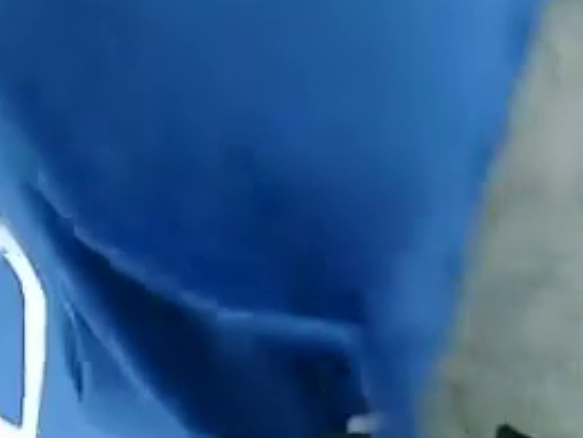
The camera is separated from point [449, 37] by 6 inches.
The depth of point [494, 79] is 6 inches.
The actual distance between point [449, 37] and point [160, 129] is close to 2 inches.
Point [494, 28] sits 6 inches from the camera.
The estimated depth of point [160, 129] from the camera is 6 inches.
